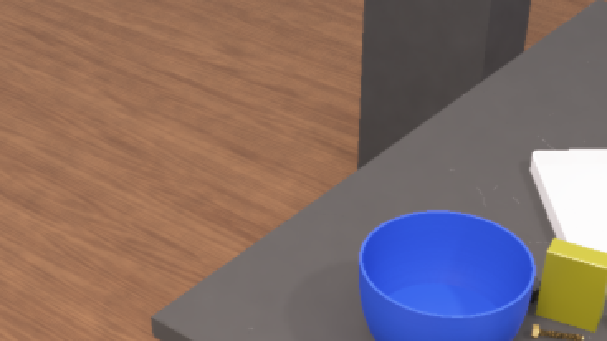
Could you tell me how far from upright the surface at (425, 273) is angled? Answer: Around 21 deg.
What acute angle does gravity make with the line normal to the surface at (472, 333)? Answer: Around 88 deg.
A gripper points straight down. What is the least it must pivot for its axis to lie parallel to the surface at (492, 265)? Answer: Around 10 deg.
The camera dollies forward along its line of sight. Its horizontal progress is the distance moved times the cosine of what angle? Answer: Around 32 deg.
